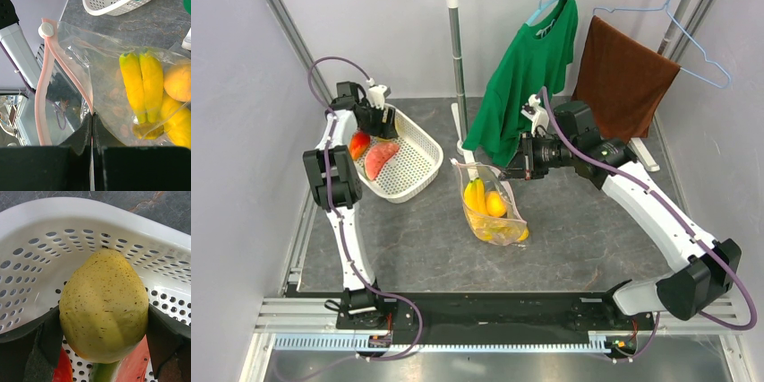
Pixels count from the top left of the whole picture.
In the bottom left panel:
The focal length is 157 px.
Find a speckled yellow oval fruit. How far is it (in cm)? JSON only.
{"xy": [103, 298], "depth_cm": 10.2}
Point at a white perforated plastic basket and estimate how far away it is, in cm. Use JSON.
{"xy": [29, 215], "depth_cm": 8.3}
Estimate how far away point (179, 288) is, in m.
0.175
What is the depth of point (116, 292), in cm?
10.4
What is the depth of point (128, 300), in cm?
10.4
